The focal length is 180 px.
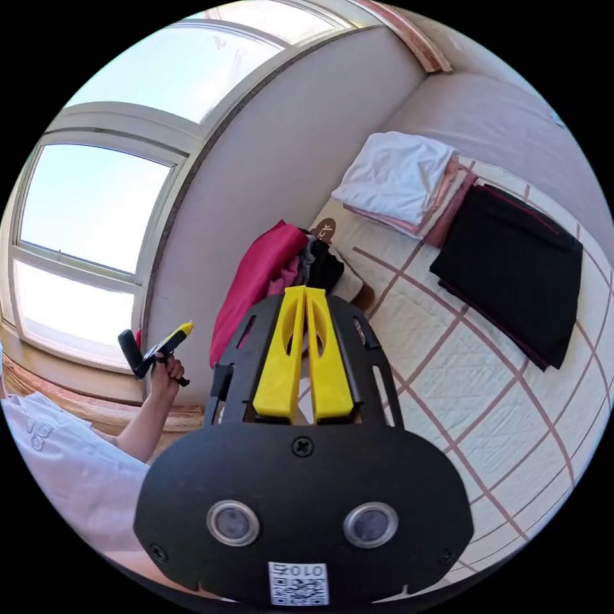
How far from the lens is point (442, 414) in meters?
0.268

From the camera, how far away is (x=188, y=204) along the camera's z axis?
1.648 feet

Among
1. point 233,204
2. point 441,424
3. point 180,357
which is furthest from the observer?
point 180,357

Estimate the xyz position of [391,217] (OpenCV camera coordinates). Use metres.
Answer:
(0.195, -0.222, 0.361)

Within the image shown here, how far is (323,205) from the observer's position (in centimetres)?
74.6

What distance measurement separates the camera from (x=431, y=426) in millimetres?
277

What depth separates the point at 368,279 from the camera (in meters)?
0.478

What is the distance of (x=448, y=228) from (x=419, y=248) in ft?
0.303

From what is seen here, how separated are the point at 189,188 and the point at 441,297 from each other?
85.0 cm

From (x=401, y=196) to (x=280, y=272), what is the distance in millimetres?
333

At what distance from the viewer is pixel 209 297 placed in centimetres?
73.1

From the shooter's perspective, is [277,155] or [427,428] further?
[277,155]

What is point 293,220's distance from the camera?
2.376ft

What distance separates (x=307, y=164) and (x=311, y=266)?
24.43 inches

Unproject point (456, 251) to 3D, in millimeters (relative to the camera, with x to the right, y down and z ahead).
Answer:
(293, -120, 269)

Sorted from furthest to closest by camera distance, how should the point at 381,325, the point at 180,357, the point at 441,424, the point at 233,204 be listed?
the point at 180,357
the point at 233,204
the point at 381,325
the point at 441,424

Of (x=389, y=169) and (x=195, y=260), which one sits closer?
(x=389, y=169)

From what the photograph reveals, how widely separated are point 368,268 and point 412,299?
0.526 feet

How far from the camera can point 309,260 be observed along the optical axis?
0.314 m

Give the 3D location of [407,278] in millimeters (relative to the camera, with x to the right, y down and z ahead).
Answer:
(241, -82, 394)

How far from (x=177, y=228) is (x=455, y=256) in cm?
85.1

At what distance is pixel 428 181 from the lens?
27.8 cm

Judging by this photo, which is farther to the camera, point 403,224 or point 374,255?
point 374,255
